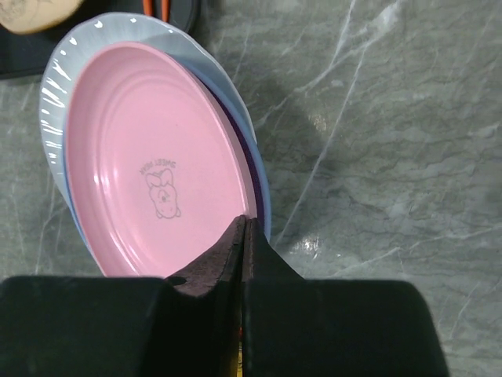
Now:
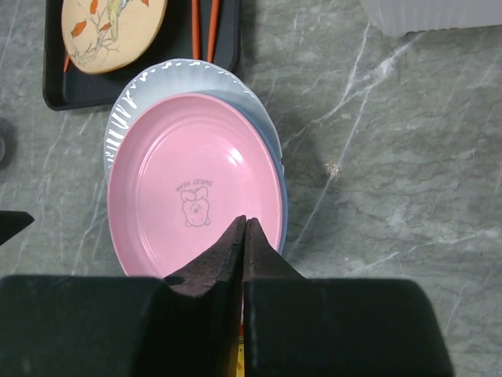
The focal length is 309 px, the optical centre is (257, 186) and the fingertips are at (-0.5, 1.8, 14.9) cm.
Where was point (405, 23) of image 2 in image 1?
out of view
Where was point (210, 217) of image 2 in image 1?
[180, 208]
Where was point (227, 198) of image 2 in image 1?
[194, 183]
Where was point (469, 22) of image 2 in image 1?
out of view
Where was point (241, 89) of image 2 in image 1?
[198, 51]
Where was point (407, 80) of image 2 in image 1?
[415, 34]
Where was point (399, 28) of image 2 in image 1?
out of view
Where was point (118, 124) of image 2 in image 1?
[51, 101]
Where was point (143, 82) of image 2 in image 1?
[72, 45]
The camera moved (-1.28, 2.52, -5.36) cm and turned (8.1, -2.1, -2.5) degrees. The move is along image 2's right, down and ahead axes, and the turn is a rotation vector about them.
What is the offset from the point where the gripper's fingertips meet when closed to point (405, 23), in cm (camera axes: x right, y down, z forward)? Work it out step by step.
In image 1: out of view, so can't triangulate
Estimated depth ≈ 23.9 cm
Right of the camera ≈ 11.6 cm
Down from the camera ≈ -12.8 cm
From the fingertips = (right, down, depth) − fingertips = (11.6, -12.8, 23.9) − (-0.5, 1.8, 14.9) = (12.1, -14.6, 9.0) cm
Between the fingers? no
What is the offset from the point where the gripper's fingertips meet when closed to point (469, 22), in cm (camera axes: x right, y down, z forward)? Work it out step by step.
In image 1: out of view, so can't triangulate
Estimated depth ≈ 22.7 cm
Right of the camera ≈ 15.8 cm
Down from the camera ≈ -12.2 cm
From the fingertips = (right, down, depth) − fingertips = (15.8, -12.2, 22.7) − (-0.5, 1.8, 14.9) = (16.3, -14.0, 7.8) cm
Between the fingers? no
